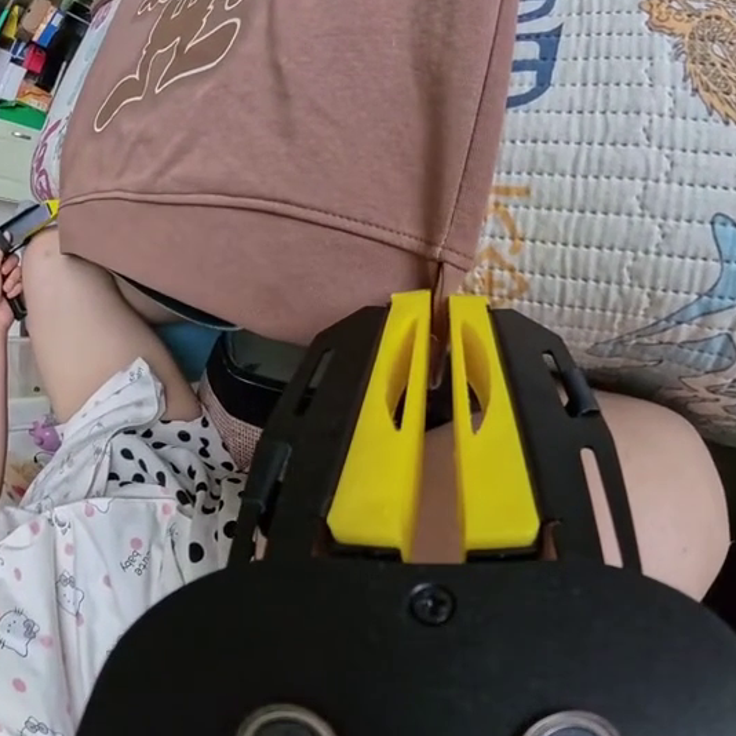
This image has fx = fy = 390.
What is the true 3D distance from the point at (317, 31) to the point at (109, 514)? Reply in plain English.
That's roughly 44.4 centimeters.
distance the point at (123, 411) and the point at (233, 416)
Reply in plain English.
I'd say 15.2 centimeters.
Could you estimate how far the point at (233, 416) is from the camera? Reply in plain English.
It's about 54.2 centimeters away.
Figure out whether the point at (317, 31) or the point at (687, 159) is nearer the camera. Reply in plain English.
Closer: the point at (687, 159)
